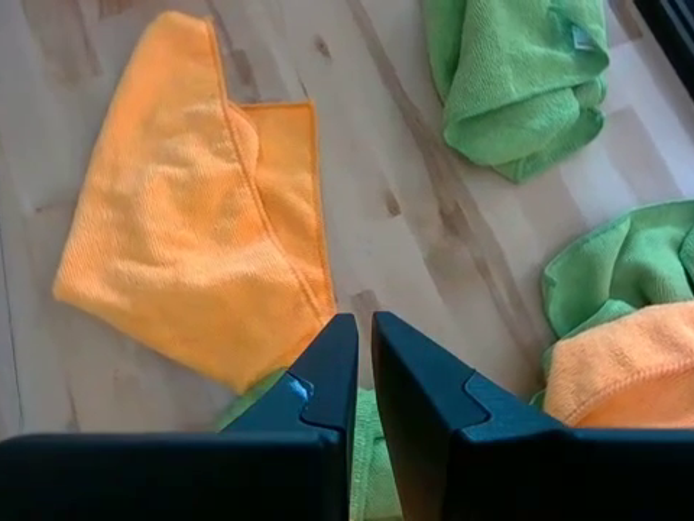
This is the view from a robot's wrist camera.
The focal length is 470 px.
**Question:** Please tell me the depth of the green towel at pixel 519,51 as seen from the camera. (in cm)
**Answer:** The distance from the camera to the green towel at pixel 519,51 is 34.0 cm.

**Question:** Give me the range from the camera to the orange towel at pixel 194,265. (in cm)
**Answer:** From where the picture was taken, the orange towel at pixel 194,265 is about 31.1 cm away.

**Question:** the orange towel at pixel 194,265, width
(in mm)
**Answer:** The orange towel at pixel 194,265 is roughly 188 mm across.

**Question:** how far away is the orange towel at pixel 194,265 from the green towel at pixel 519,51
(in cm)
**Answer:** The distance from the green towel at pixel 519,51 to the orange towel at pixel 194,265 is 27.8 cm.

